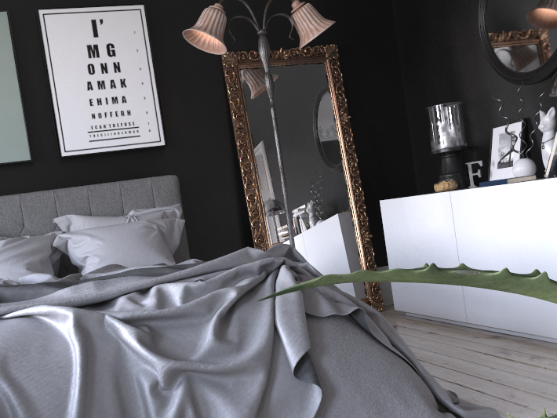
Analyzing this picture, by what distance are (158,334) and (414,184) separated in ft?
12.7

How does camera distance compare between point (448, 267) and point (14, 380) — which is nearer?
point (14, 380)

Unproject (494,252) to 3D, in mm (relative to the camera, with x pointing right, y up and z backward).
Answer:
(1252, -252, -4062)

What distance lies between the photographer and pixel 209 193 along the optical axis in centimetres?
538

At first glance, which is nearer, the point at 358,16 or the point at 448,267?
the point at 448,267

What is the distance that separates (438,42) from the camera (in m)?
5.44

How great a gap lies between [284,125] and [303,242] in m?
0.94

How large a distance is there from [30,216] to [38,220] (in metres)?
0.07

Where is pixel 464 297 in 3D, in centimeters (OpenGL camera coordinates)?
(117, -56, -440)

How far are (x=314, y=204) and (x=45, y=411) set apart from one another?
11.6ft

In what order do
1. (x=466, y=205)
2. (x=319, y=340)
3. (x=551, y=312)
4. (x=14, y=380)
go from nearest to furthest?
(x=14, y=380), (x=319, y=340), (x=551, y=312), (x=466, y=205)

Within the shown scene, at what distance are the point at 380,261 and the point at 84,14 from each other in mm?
3028

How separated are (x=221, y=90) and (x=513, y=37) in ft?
7.04

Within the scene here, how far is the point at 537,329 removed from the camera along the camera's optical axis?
12.5 feet

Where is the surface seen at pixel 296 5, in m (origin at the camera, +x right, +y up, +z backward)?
(0.12, 1.43, -4.96)

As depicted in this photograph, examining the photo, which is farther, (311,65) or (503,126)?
(311,65)

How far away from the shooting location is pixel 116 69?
16.9 ft

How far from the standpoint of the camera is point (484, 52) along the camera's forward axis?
195 inches

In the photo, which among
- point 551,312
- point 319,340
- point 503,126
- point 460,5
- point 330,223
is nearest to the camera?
point 319,340

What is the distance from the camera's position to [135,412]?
2.36 metres

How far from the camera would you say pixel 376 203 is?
587 centimetres

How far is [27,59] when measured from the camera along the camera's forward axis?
4983 millimetres

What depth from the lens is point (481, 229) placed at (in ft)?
13.6
